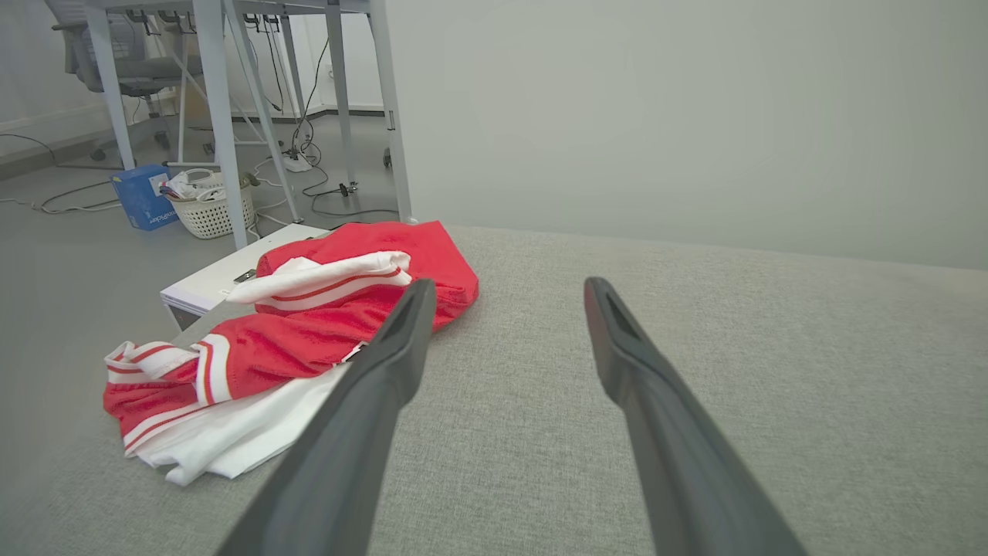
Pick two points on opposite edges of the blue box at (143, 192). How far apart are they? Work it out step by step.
Actual span: about 21.3 cm
Edge pixels: (137, 167), (153, 228)
Apparent span = sqrt((153 - 137)^2 + (228 - 167)^2) = 63 px
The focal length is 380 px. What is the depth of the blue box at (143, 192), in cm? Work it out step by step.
Depth = focal length * actual span / apparent span = 380 * 21.3 / 63 = 128.5 cm
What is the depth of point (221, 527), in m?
0.191
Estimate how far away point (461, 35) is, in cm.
58.3
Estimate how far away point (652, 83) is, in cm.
55.4
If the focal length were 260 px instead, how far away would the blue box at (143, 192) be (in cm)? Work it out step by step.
Depth = focal length * actual span / apparent span = 260 * 21.3 / 63 = 87.9 cm
